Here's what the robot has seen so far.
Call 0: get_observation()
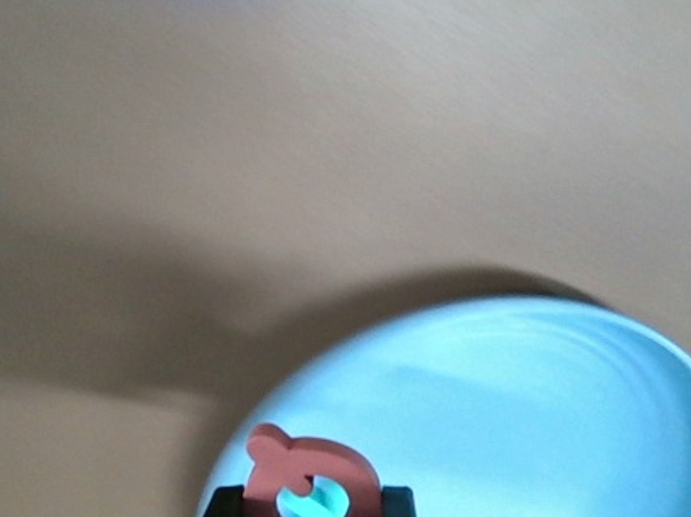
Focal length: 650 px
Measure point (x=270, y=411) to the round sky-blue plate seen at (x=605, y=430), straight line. Around 12.8 cm
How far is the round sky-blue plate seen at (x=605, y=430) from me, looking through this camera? Around 24.3 cm
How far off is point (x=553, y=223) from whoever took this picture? Around 20.9 cm
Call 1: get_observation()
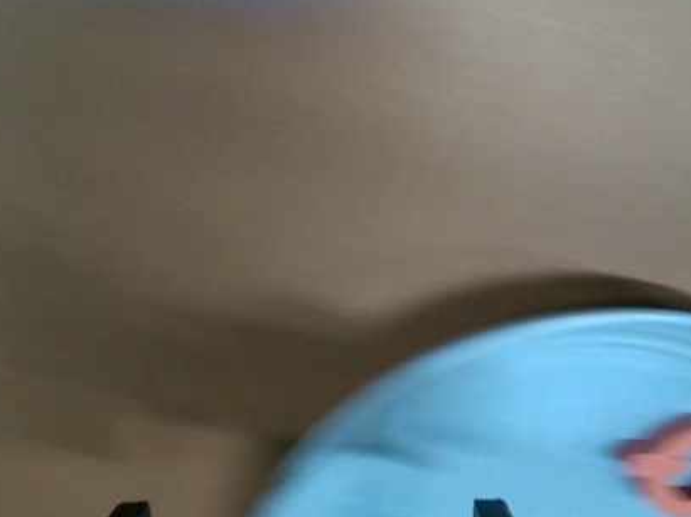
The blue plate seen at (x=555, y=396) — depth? Around 18.2 cm
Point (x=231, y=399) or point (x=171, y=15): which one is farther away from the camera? Point (x=231, y=399)
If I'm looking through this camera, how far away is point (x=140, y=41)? Around 15.3 cm
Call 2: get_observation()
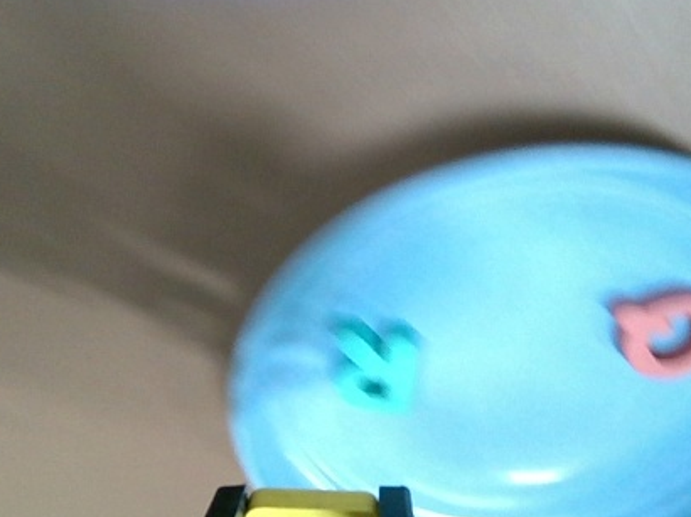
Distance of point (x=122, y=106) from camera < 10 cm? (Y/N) N
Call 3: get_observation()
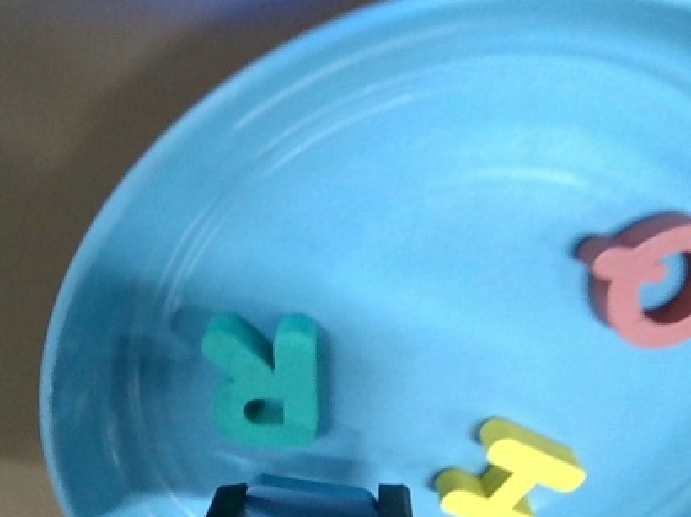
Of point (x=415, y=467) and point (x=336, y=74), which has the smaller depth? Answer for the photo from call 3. Point (x=336, y=74)
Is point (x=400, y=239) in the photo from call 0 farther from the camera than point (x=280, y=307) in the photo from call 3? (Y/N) Y
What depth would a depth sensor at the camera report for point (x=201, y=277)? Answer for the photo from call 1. Around 17.3 cm
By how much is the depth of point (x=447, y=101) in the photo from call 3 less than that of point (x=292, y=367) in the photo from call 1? 5.2 cm
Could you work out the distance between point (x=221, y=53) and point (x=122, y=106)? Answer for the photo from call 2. Around 3.3 cm
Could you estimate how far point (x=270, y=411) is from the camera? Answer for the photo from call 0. Around 21.3 cm
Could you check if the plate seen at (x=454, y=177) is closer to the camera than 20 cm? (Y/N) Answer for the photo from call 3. Y
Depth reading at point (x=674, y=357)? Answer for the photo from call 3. Around 16.5 cm
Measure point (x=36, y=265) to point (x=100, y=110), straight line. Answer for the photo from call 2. Around 6.2 cm
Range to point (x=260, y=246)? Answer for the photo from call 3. Around 14.3 cm
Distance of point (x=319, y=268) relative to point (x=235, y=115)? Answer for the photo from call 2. Around 4.9 cm
